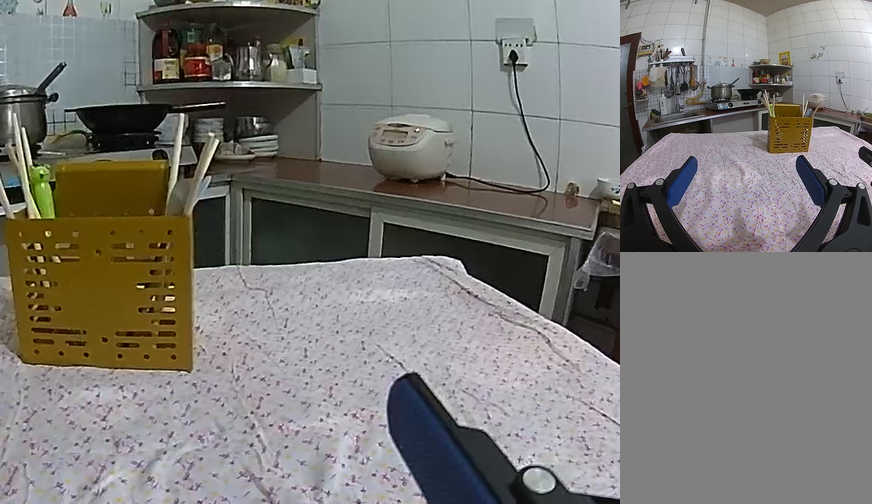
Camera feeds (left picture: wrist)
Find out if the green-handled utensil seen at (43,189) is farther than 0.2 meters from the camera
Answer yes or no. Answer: yes
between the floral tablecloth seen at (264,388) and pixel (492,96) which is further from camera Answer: pixel (492,96)
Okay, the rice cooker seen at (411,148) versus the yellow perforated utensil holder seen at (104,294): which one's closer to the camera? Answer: the yellow perforated utensil holder
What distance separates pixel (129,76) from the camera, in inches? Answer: about 70.5 inches
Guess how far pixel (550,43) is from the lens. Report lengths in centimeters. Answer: about 138.2 centimeters
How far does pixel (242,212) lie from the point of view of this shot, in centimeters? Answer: about 156.5 centimeters
